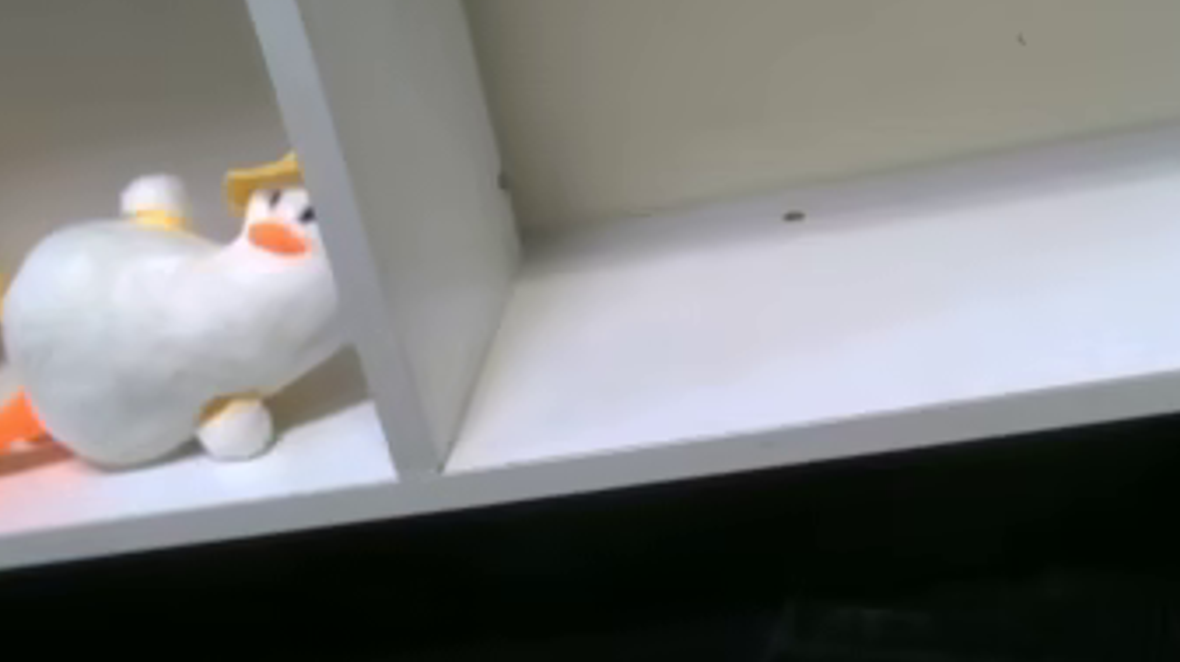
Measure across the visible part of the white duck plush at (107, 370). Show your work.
Actual span ≈ 7.5 cm
Edges: (87, 224), (121, 463)
Apparent span = √((121 − 87)² + (463 − 224)²) = 241 px
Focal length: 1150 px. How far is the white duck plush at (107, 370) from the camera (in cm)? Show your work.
Depth = focal length × actual span ÷ apparent span = 1150 × 7.5 ÷ 241 = 35.8 cm
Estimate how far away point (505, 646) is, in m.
0.391
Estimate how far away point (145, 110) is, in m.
0.454
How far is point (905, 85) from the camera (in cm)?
46.8
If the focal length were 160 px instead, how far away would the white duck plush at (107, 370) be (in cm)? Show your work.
Depth = focal length × actual span ÷ apparent span = 160 × 7.5 ÷ 241 = 5.0 cm
